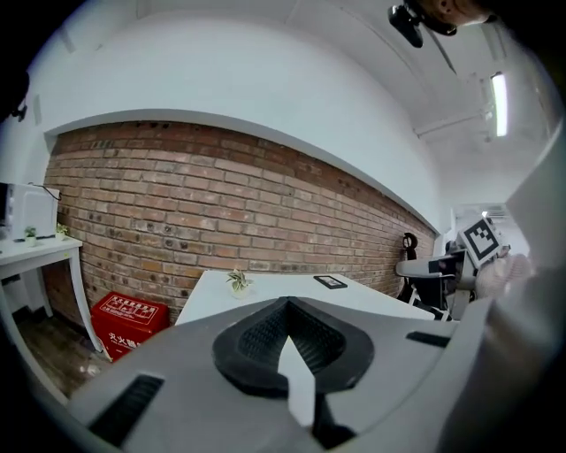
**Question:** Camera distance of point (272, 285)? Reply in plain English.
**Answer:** Point (272, 285) appears at a camera distance of 21.2 inches.

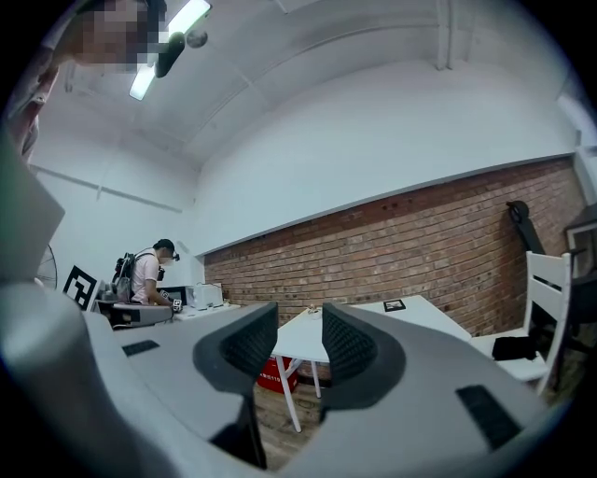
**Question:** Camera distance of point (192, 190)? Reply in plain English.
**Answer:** Point (192, 190) appears at a camera distance of 81.4 inches.

